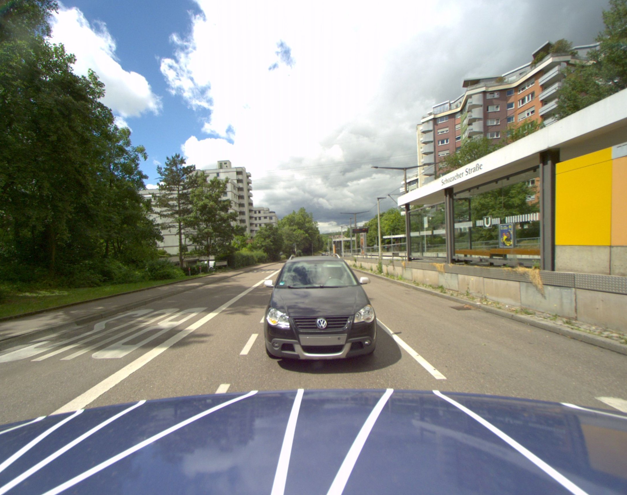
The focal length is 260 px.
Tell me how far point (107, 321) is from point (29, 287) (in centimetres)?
906

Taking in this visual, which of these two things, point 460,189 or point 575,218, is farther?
point 460,189

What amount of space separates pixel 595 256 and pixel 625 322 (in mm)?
1090

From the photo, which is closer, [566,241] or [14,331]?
[566,241]

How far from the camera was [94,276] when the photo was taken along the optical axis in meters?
16.3

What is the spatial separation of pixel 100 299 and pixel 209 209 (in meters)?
18.5

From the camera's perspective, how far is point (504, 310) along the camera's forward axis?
6.58m

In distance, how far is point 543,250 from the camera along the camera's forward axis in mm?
5639

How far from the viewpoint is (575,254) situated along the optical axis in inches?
196

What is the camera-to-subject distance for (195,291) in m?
12.7

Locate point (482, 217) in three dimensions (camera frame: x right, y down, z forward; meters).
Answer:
(21.10, -3.70, 34.55)

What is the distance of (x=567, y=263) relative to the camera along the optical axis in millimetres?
5113

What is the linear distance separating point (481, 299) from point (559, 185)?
3299 millimetres

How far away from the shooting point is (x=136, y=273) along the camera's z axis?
60.7 feet

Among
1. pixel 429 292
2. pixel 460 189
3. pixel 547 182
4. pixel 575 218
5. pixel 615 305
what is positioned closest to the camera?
pixel 615 305

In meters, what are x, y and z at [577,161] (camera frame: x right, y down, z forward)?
(5.56, -1.81, 5.97)

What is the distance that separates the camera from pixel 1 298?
8120 millimetres

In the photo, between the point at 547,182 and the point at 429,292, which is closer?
the point at 547,182

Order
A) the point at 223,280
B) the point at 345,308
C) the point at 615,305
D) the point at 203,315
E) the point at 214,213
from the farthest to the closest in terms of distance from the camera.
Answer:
1. the point at 214,213
2. the point at 223,280
3. the point at 203,315
4. the point at 615,305
5. the point at 345,308

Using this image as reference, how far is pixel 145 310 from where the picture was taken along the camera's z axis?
27.7 ft

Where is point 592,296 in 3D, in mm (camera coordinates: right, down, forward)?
(4632, 827, 4604)

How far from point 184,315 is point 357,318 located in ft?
19.7

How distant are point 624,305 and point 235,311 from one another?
8.08m
